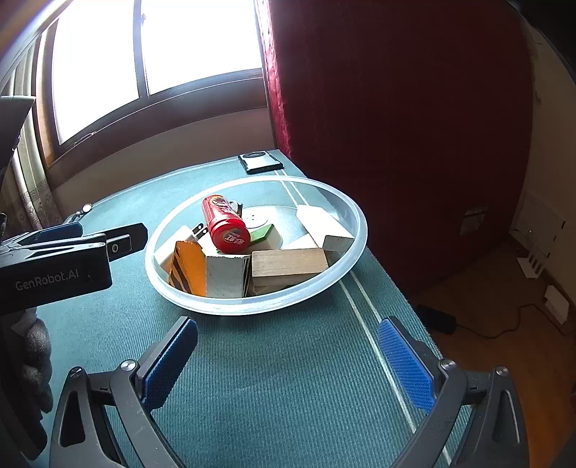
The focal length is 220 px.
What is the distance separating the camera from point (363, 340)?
0.483ft

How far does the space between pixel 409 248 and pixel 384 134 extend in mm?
450

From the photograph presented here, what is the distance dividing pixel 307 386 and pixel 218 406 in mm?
61

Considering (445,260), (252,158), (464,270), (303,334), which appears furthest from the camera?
(464,270)

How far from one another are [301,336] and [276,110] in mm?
556

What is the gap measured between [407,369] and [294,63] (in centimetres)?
55.3

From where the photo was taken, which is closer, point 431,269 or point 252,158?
point 252,158

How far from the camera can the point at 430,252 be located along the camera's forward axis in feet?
2.661

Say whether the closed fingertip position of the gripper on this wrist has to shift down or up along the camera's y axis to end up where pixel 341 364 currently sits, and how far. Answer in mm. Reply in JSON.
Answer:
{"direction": "down", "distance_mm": 39}

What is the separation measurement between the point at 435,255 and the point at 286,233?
0.877 meters

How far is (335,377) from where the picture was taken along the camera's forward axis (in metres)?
0.128

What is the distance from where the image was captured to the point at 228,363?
0.140 meters

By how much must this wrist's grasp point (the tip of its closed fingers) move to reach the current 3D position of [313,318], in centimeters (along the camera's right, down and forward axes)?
(1.7, 1.4, 3.7)

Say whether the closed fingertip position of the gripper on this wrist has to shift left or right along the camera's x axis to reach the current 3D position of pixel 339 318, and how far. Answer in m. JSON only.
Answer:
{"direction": "right", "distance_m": 0.037}

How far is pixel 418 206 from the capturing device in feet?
2.156

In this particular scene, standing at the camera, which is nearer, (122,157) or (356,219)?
(356,219)

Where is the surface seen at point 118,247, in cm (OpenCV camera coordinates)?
(-9.8, -0.3, 10.0)

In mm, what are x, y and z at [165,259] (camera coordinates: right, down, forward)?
(-112, 5, 179)

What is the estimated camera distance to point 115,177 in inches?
23.85

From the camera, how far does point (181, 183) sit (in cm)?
43.0

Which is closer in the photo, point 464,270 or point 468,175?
point 468,175

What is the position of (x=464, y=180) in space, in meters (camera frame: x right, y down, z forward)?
(0.698, -0.293, 0.646)

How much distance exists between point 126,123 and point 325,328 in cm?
85.7

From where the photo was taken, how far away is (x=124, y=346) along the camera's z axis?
0.144m

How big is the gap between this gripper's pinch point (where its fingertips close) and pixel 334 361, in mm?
48

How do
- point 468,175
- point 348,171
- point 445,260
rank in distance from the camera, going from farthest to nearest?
point 445,260 > point 468,175 > point 348,171

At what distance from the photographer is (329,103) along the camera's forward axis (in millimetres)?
427
